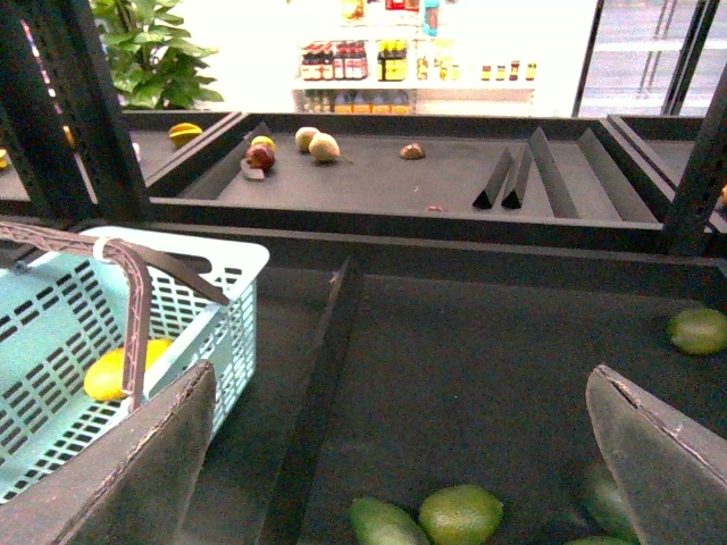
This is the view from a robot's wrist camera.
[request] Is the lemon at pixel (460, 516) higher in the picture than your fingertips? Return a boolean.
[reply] False.
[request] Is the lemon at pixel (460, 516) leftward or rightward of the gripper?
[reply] Right.
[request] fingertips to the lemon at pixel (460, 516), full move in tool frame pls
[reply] Right by 8.3 centimeters, down by 33.9 centimeters and forward by 18.0 centimeters.
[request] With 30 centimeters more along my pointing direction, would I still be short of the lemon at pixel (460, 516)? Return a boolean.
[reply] False
